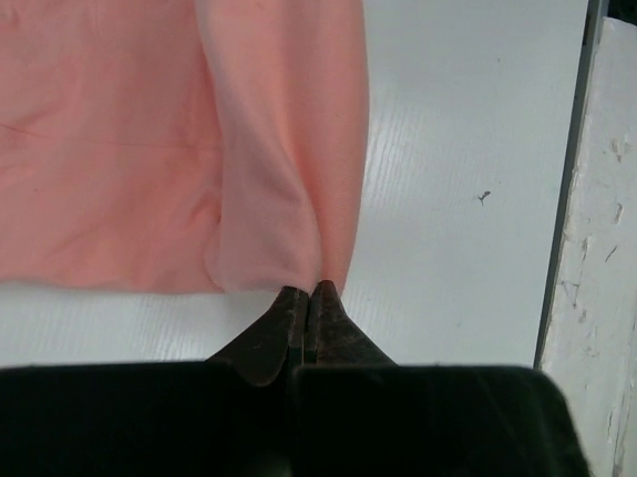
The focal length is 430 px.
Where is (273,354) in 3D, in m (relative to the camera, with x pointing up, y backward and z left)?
(-0.022, -0.083, 0.009)

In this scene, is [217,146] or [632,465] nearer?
[217,146]

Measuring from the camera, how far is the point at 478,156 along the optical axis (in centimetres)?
35.0

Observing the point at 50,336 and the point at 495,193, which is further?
the point at 495,193

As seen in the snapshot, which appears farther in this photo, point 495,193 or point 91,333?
point 495,193

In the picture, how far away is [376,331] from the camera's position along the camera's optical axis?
32.8cm

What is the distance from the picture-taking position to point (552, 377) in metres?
0.36

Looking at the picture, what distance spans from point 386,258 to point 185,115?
0.17m

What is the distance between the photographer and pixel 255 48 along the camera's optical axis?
0.590 feet

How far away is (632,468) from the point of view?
37.9 cm

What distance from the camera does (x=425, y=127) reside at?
341mm

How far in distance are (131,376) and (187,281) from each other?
271mm

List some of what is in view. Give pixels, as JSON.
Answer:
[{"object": "cloth", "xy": [285, 187]}]

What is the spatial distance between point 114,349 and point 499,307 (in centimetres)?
29.0

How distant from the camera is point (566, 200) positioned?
365 mm

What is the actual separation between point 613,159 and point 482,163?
12.9 centimetres

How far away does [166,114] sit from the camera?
0.944 feet

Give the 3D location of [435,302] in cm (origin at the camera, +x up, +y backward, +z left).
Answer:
(-5.1, -33.9, -9.3)
